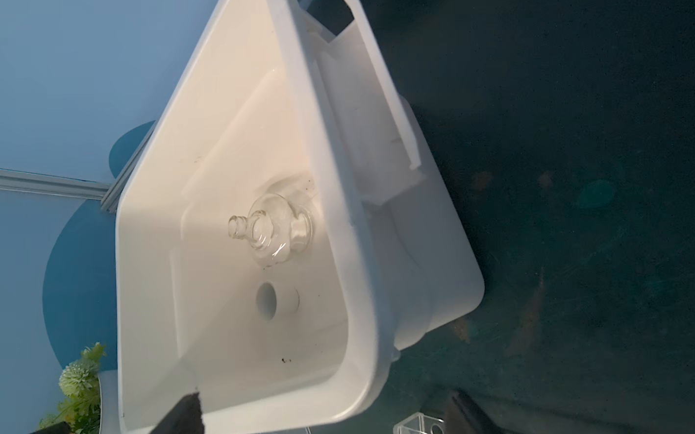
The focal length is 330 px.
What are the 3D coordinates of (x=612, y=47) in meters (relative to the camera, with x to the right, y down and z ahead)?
(0.160, -0.096, 0.219)

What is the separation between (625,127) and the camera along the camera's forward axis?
0.212 m

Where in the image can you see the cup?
(273, 302)

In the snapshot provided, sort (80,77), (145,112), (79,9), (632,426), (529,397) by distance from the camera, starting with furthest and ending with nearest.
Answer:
1. (145,112)
2. (80,77)
3. (79,9)
4. (529,397)
5. (632,426)

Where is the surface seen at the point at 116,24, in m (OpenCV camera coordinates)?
(-0.298, -0.231, 0.397)

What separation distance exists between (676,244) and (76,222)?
1002 millimetres

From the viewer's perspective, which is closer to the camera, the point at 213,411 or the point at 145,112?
the point at 213,411

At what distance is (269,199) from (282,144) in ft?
0.271

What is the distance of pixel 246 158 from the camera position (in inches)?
13.49

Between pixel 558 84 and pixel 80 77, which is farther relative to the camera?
pixel 80 77

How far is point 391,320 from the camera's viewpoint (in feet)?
0.376

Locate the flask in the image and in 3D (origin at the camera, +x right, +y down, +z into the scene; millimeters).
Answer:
(271, 229), at (-92, 13, 386)

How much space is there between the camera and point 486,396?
248mm

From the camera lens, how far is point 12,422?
592 millimetres

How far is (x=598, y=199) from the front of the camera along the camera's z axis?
0.217m

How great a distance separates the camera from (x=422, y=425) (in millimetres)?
270

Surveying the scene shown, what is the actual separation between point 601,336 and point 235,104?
29.8cm

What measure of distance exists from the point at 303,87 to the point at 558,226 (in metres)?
0.185

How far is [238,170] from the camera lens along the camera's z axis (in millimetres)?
359
